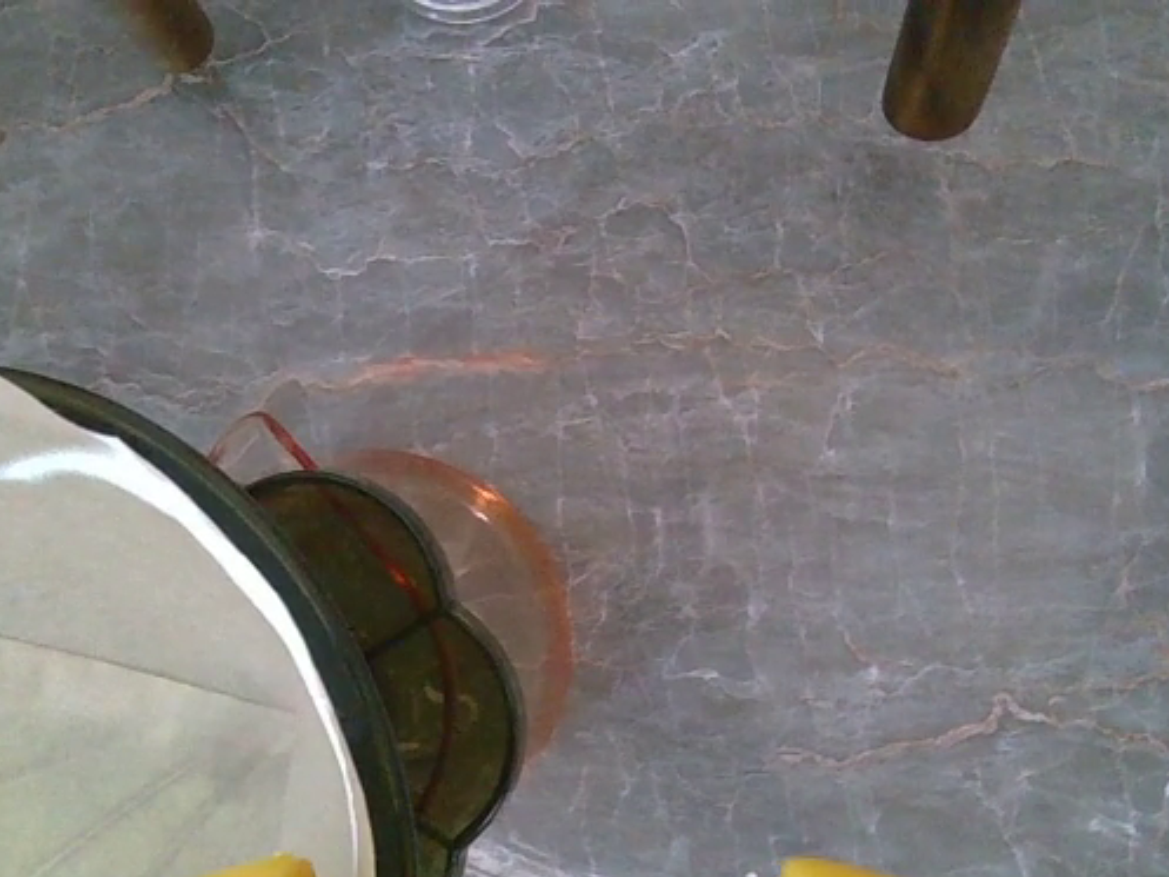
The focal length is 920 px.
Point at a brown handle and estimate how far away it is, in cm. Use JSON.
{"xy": [951, 41], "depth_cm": 18.6}
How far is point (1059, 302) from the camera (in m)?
0.237
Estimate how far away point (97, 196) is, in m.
0.266
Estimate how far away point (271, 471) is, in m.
0.262
